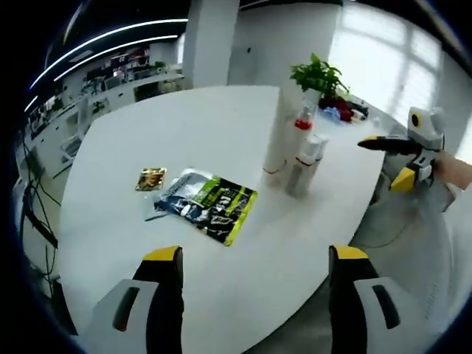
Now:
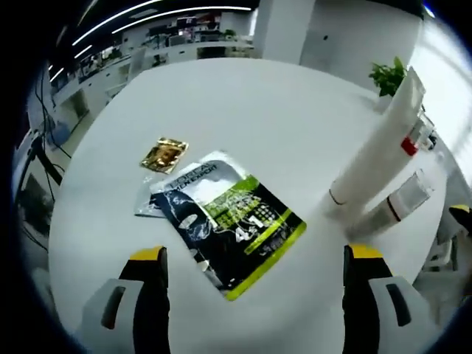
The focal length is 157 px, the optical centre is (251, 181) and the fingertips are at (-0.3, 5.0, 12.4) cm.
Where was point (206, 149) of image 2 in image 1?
[179, 168]
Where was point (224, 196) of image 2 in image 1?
[202, 190]
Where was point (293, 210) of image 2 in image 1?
[246, 186]
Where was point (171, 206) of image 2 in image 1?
[171, 205]
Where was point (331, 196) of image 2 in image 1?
[265, 170]
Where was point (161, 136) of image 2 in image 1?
[143, 168]
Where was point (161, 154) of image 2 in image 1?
[149, 179]
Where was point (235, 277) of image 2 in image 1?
[225, 231]
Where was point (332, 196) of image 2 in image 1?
[266, 170]
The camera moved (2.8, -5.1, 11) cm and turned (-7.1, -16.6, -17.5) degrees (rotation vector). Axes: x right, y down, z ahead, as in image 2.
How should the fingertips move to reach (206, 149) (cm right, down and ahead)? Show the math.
Match in image 1: (179, 168)
Lens distortion: too large to triangulate
Depth by eye ~ 22.5 cm
Right of the camera ~ -6.8 cm
Down from the camera ~ -4.9 cm
Offset = (right, down, depth) - fingertips = (-6.8, -4.9, 22.5) - (-0.3, 5.0, 12.4) = (-6.5, -9.9, 10.1) cm
Between the fingers? no
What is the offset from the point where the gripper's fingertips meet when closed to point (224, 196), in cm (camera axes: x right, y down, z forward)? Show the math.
Match in image 1: (202, 190)
Lens distortion: small
Without the rotation = (202, 190) rotated by (7.1, 16.6, 17.5) degrees = (251, 163)
Disparity in y = 163 - 196 = -33 px
Pixels from centre = 163 - 181 = -18 px
Depth = (focal length * move down - pixels from centre * move ahead) / disparity = (157 * (-5.1) - (-18) * 11) / (-33) = (-800.7 - (-198)) / (-33) = -602.7 / (-33) = 18.3 cm
Right of the camera = (x - centre x) * depth / focal length = (224 - 251) * 18.3 / 157 = -3.1 cm
Down from the camera = (y - centre y) * depth / focal length = (196 - 181) * 18.3 / 157 = 1.7 cm
Offset = (right, down, depth) - fingertips = (-3.1, 1.7, 18.3) - (-0.3, 5.0, 12.4) = (-2.8, -3.3, 5.9) cm
Between the fingers? no
